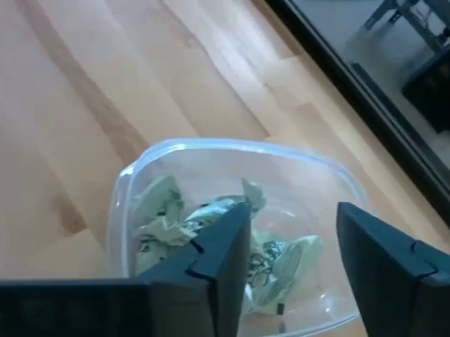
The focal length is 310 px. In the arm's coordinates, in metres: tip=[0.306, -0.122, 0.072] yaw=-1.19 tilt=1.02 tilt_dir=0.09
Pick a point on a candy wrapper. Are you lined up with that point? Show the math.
Candy wrapper: pixel (283, 258)
Going straight down, the gripper lands at: (223, 276)
Offset right in the picture ~ 0.028 m
Offset up in the picture ~ 0.008 m
Picture right, in the arm's axes = (cos(yaw), sin(yaw)) = (cos(-1.19), sin(-1.19)) = (0.372, -0.928)
Picture up, in the arm's axes = (-sin(yaw), cos(yaw)) = (0.928, 0.372)
Move = offset right * picture right + offset up * picture up = 0.028 * (0.372, -0.928) + 0.008 * (0.928, 0.372) = (0.018, -0.023) m
Target = tip + move = (0.306, -0.122) + (0.018, -0.023) = (0.324, -0.145) m
Distance to move = sqrt(0.018**2 + (-0.023)**2) = 0.029 m
Lined up (within 0.02 m)? 0.029 >= 0.02, so no
